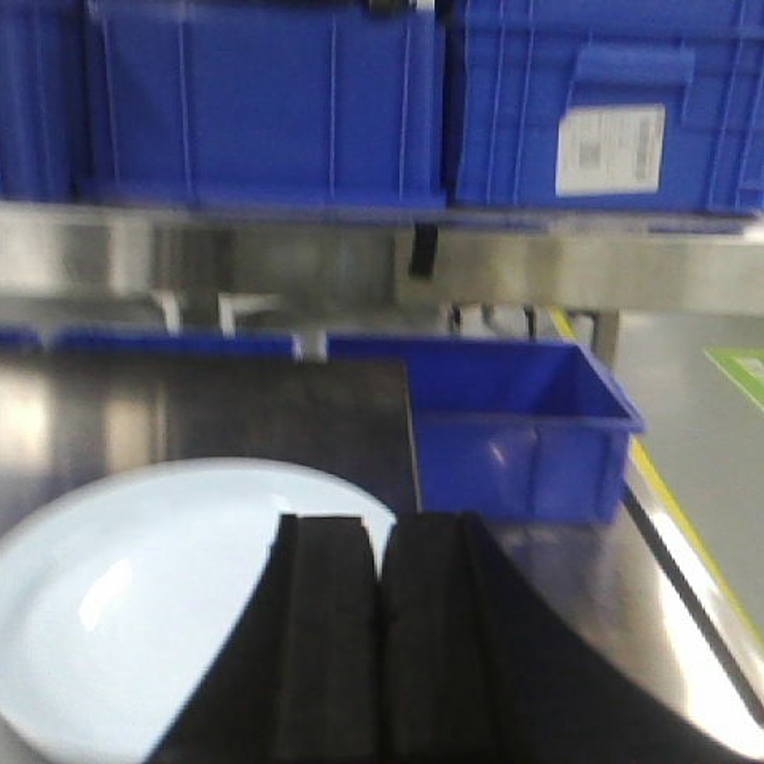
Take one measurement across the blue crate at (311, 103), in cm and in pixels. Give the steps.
Actual size ≈ 30.2 cm
Endpoints: (91, 101), (439, 105)
Size in the image = √((439 − 91)² + (105 − 101)²) = 348 px
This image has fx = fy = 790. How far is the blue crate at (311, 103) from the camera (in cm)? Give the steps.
Depth = focal length × actual size ÷ size in the image = 790 × 30.2 ÷ 348 = 68.6 cm
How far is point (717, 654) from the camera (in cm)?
95.9
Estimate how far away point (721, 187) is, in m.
0.73
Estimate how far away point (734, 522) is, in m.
2.03
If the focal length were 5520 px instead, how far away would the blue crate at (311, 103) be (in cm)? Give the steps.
Depth = focal length × actual size ÷ size in the image = 5520 × 30.2 ÷ 348 = 479.0 cm
